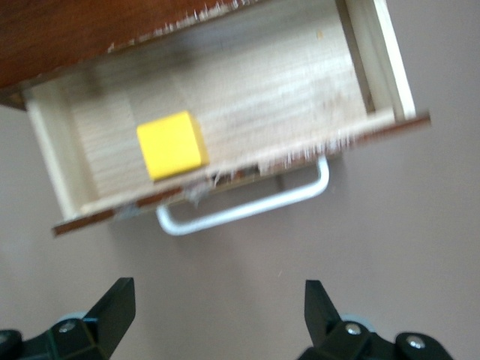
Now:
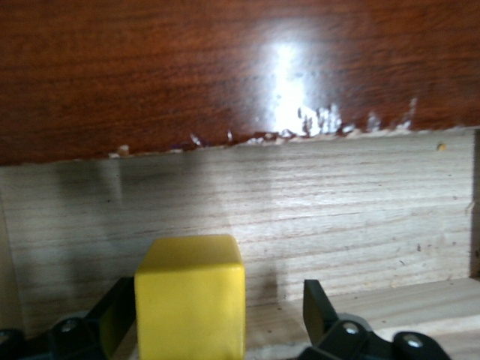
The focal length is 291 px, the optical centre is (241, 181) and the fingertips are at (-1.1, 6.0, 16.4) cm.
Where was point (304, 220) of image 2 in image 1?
[241, 101]
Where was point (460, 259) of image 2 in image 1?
[356, 106]
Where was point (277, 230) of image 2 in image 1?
[226, 111]
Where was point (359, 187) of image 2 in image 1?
[271, 73]
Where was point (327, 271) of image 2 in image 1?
[264, 132]
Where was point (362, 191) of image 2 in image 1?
[274, 75]
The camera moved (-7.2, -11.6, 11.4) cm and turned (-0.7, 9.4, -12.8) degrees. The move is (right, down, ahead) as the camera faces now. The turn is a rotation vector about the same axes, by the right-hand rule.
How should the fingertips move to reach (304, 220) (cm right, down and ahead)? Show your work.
Match in image 1: (241, 101)
Lens distortion: small
Without the rotation = (241, 101) rotated by (0.7, -9.4, 12.8) degrees = (212, 93)
Disparity in y = 93 - 220 = -127 px
Pixels from centre = 93 - 181 = -88 px
Depth = (focal length * move down - pixels from centre * move ahead) / disparity = (291 * (-11.6) - (-88) * 11.4) / (-127) = (-3375.6 - (-1003.2)) / (-127) = -2372.4 / (-127) = 18.7 cm
Right of the camera = (x - centre x) * depth / focal length = (304 - 241) * 18.7 / 291 = 4.0 cm
Down from the camera = (y - centre y) * depth / focal length = (220 - 181) * 18.7 / 291 = 2.5 cm
From the fingertips = (right, down, depth) - fingertips = (4.0, 2.5, 18.7) - (-1.1, 6.0, 16.4) = (5.1, -3.5, 2.3) cm
Would closing now pinch that exact spot? no
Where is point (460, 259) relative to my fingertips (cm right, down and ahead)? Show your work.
Match in image 1: (356, 106)
Lens distortion: small
Without the rotation = (356, 106) rotated by (0.7, -9.4, 12.8) degrees = (317, 127)
Disparity in x = 317 - 460 = -143 px
Pixels from centre = 317 - 241 = 76 px
Depth = (focal length * move right - pixels from centre * move ahead) / disparity = (291 * (-7.2) - 76 * 11.4) / (-143) = (-2095.2 - 866.4) / (-143) = -2961.6 / (-143) = 20.7 cm
Right of the camera: about 15.7 cm
Down from the camera: about 5.7 cm
From the fingertips = (right, down, depth) - fingertips = (15.7, 5.7, 20.7) - (-1.1, 6.0, 16.4) = (16.8, -0.3, 4.3) cm
Would closing now pinch that exact spot? no
